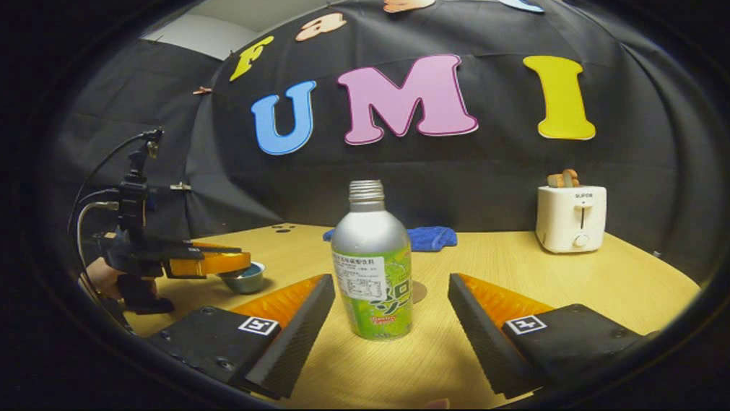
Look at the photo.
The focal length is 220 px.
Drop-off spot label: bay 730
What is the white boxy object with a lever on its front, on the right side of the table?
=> A toaster
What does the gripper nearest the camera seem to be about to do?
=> It seems to be about to grasp the item standing between its jaws.
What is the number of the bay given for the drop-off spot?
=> Bay 730
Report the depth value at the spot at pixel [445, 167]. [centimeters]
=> Roughly 49.2 centimetres
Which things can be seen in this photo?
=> A bottle, a toaster, a blue cloth, a small bowl, colourful letters, a table and grippers are in view.
